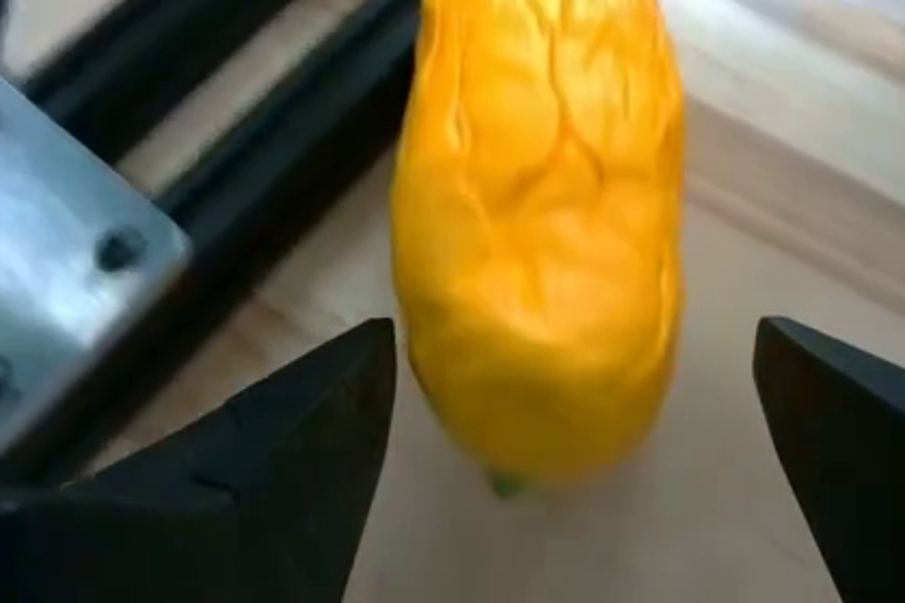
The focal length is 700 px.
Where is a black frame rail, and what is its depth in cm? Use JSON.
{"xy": [281, 167], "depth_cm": 14.0}
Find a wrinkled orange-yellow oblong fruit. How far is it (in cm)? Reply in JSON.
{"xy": [536, 199], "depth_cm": 9.8}
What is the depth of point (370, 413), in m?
0.093
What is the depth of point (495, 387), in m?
0.094
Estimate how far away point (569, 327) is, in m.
0.091
